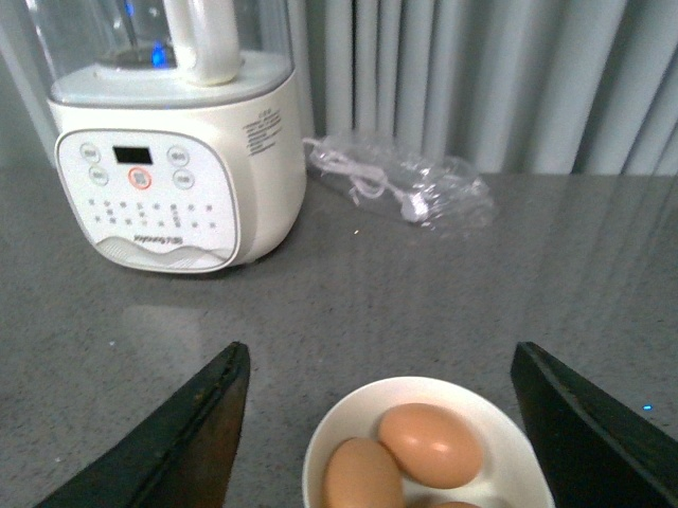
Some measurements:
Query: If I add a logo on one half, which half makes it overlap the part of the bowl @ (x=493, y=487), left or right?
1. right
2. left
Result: 1. right
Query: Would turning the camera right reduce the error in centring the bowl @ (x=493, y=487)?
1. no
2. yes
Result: 2. yes
